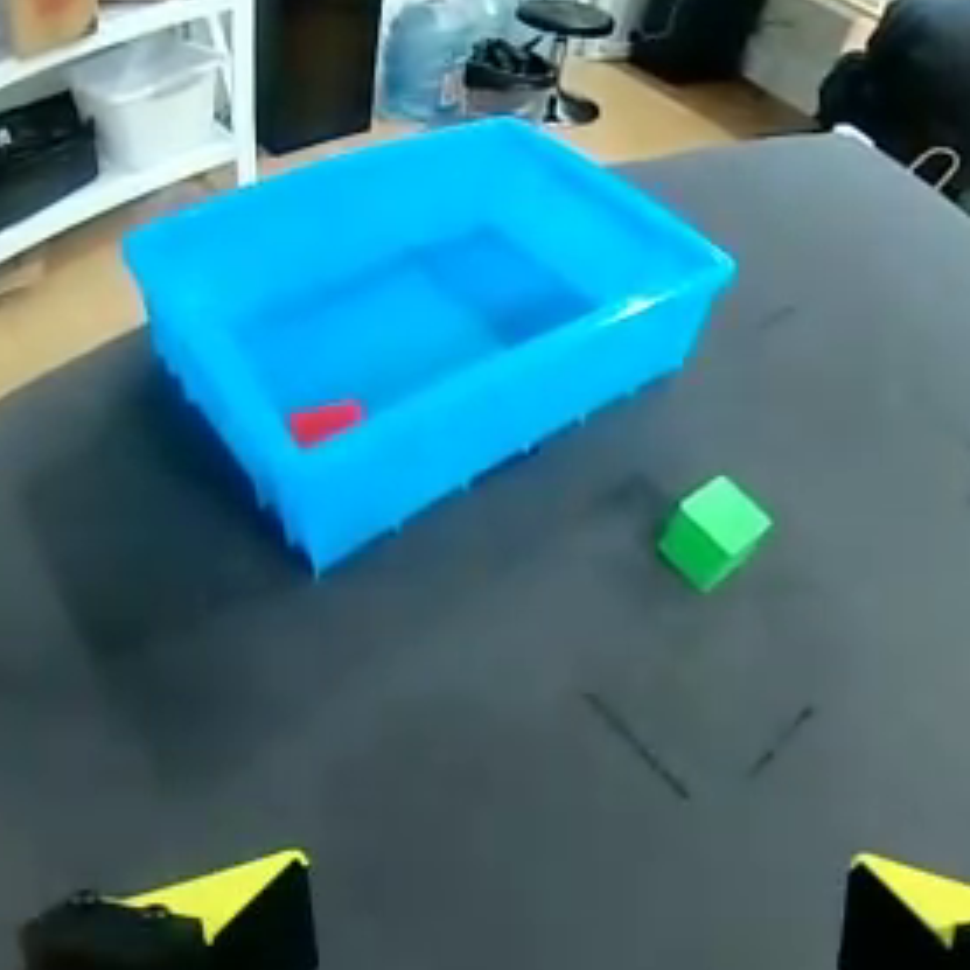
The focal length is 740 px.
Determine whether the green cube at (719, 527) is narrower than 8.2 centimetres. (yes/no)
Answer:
yes
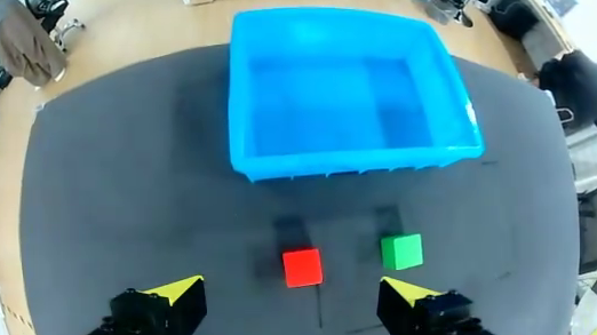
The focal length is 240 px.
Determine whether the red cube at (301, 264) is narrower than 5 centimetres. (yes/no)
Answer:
yes
